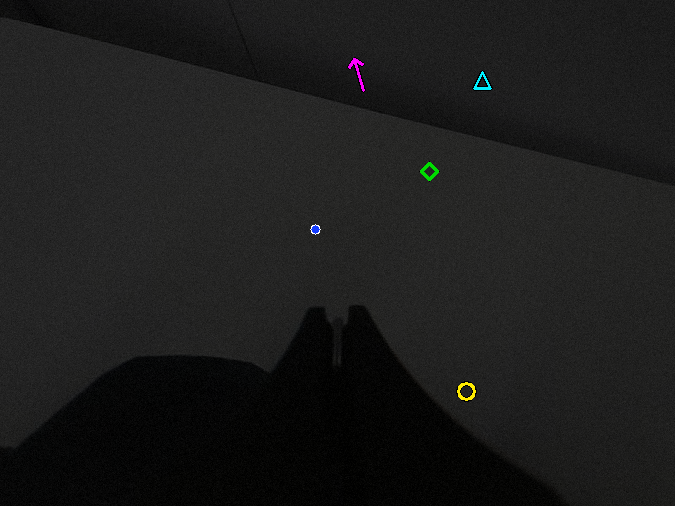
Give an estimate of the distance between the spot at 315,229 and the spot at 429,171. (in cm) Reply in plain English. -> Around 9.5 cm, point to point.
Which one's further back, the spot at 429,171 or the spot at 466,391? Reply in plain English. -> The spot at 429,171 is the more distant one.
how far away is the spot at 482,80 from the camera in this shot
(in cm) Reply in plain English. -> Close to 37.1 cm.
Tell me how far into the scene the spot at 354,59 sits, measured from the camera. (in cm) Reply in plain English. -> It's 42.5 cm away.
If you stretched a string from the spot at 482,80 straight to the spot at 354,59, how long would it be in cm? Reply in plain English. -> Around 11.0 cm.
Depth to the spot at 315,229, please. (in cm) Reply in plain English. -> I'd estimate 37.5 cm.
